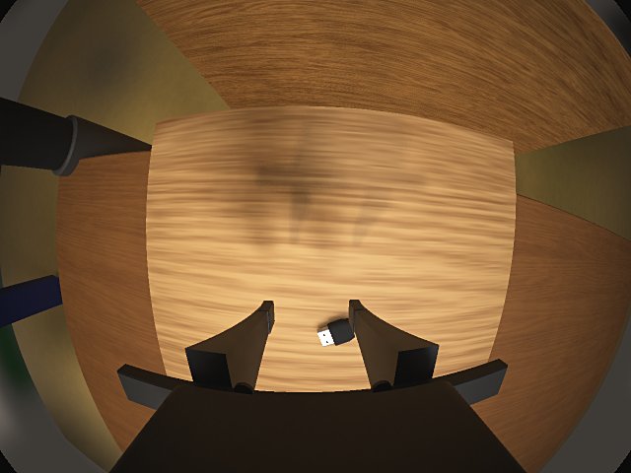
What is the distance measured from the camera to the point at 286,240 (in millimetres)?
198

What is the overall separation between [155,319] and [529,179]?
1578mm

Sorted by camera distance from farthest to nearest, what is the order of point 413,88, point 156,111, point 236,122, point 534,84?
point 156,111
point 413,88
point 534,84
point 236,122

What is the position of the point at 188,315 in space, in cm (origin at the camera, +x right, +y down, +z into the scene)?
(-12.8, 8.0, 20.7)

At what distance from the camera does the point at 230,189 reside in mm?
196

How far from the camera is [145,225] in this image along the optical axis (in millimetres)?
201

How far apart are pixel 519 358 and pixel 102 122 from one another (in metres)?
1.97

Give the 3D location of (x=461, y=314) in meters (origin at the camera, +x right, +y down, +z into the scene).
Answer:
(0.149, 0.080, 0.200)

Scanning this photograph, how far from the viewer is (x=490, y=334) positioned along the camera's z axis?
0.662 ft

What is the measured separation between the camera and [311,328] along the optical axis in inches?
8.04

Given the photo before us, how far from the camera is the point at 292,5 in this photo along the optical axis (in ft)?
0.98

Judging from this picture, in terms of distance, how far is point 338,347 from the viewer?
205 mm

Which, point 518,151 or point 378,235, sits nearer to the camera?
point 378,235

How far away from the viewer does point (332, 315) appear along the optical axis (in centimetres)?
20.3

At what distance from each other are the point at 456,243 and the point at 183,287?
26.5 cm

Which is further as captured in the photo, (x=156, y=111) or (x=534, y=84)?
(x=156, y=111)

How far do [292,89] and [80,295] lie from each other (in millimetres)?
768

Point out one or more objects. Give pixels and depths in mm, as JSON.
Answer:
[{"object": "plug", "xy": [336, 332], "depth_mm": 192}]
